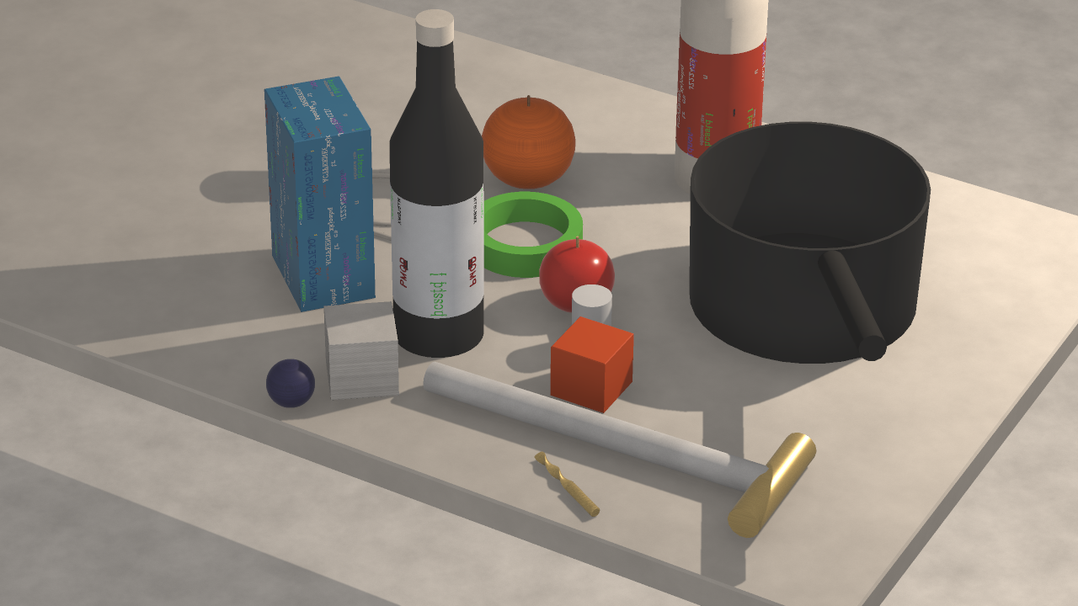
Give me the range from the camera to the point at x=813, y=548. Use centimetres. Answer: Looks like 242 cm.
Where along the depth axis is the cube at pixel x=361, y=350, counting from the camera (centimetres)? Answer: I'd say 255 cm.
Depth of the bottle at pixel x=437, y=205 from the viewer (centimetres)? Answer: I'd say 254 cm.
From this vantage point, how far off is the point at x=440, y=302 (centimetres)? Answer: The point at x=440, y=302 sits about 259 cm away.
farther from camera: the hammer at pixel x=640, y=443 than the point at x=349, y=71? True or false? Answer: False
